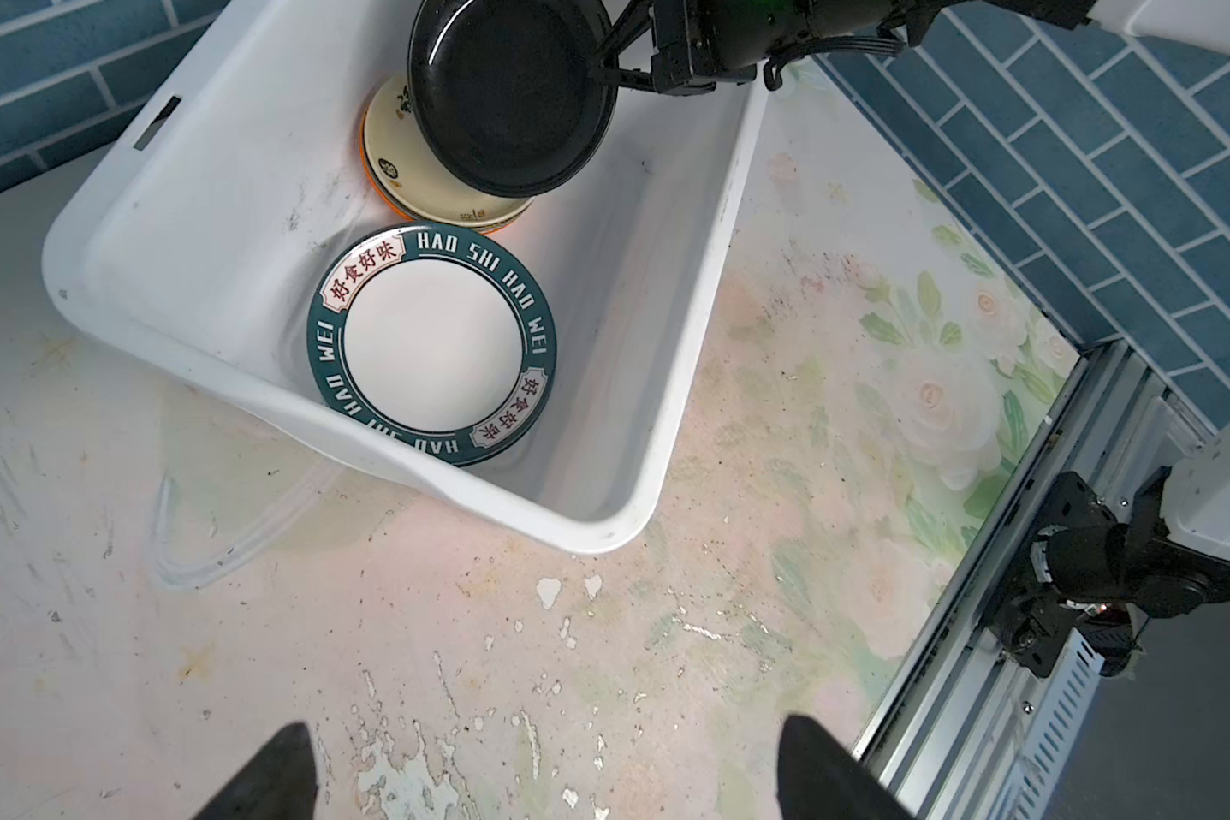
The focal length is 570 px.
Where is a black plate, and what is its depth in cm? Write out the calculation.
Pixel: (500, 81)
Opposite edges: (407, 77), (600, 63)
Size in pixels = sqrt((600 - 407)^2 + (77 - 63)^2) = 194 px
Physical size ≈ 13.4 cm
Distance from the camera = focal length * physical size / size in pixels = 570 * 13.4 / 194 = 39.4 cm
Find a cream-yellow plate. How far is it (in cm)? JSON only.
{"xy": [401, 153], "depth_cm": 46.3}
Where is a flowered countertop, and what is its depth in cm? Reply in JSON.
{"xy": [11, 561], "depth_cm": 34.7}
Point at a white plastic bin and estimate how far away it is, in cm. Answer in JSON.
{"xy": [244, 145], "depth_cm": 34.3}
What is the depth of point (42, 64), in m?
0.37
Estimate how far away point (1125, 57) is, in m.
0.54
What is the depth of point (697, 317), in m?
0.34
